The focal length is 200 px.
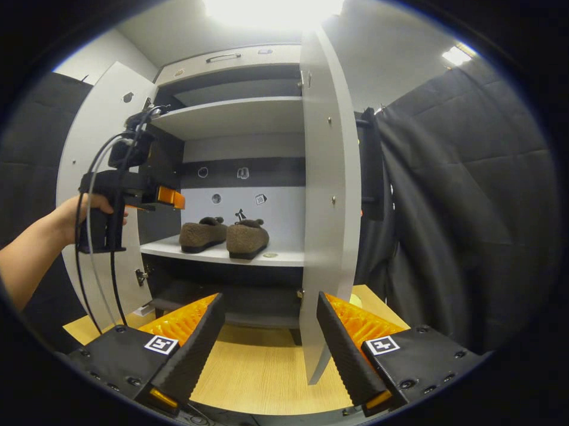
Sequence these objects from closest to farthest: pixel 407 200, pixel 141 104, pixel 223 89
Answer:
pixel 141 104 < pixel 223 89 < pixel 407 200

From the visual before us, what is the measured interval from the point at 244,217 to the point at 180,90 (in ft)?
1.973

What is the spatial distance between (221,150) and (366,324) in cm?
73.6

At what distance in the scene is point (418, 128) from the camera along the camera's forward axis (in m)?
0.701

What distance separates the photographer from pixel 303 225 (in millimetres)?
679

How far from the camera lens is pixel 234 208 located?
0.683m

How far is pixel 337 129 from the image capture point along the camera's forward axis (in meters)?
0.157

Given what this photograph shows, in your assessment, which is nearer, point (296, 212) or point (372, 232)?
point (296, 212)

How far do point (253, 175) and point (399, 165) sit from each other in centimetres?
81.2

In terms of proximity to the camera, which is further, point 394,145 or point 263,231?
point 394,145

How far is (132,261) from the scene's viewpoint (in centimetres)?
38.2

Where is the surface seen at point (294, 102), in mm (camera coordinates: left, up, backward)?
(-32, 324, -418)

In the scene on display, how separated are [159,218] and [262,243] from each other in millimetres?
375

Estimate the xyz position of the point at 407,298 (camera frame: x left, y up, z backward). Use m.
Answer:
(-0.683, -0.516, -0.781)

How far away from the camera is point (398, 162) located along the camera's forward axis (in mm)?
909

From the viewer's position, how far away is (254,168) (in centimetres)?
67.0

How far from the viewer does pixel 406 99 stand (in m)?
0.715

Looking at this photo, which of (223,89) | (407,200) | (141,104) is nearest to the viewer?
(141,104)

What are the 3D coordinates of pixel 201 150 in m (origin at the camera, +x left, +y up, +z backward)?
(0.327, 0.288, -0.670)

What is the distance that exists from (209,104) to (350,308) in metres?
0.568

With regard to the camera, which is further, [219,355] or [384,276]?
[384,276]

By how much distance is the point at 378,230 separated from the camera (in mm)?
1012

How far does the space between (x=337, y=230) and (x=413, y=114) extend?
1046 millimetres
